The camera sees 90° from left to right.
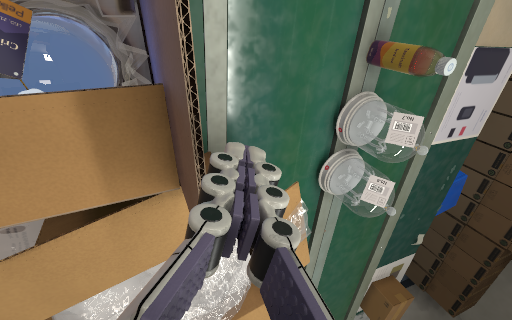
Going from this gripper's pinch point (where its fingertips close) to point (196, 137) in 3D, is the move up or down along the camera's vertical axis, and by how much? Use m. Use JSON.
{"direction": "up", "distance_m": 0.023}

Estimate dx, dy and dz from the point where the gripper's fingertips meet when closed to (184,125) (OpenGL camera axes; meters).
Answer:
(-0.044, 0.033, -0.038)

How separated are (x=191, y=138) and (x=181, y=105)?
29 mm

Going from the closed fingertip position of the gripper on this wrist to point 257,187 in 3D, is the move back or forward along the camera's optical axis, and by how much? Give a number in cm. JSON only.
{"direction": "back", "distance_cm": 3.0}

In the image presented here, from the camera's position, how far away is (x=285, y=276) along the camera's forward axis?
79mm

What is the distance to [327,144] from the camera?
0.786 metres

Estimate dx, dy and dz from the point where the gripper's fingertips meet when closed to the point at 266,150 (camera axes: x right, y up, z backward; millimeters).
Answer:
(37, 33, -554)

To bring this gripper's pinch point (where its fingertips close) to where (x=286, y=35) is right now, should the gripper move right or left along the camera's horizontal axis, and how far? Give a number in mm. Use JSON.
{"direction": "right", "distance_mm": 76}

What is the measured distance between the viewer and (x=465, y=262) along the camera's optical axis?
2.781 m

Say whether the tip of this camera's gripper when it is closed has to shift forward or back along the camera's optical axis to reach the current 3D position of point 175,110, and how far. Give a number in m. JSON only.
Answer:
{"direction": "forward", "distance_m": 0.071}

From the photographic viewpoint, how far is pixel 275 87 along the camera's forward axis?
622mm

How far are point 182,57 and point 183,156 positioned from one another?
0.110m

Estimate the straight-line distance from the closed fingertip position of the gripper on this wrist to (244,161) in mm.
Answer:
13

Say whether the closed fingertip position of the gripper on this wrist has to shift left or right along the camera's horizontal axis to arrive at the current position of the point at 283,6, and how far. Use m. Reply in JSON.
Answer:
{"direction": "right", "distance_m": 0.066}

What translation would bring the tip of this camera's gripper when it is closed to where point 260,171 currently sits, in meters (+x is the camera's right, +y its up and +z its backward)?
(0.010, 0.002, 0.018)

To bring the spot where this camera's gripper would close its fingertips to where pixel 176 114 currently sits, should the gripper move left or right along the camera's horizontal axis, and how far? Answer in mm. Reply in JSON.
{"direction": "left", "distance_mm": 60}

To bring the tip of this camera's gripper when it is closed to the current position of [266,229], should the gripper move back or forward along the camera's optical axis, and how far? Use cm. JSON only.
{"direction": "back", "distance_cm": 5.9}

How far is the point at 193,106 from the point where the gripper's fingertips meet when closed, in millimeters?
58

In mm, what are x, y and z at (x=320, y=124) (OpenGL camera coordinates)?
(185, 102, -736)

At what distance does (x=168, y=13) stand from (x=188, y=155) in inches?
3.78
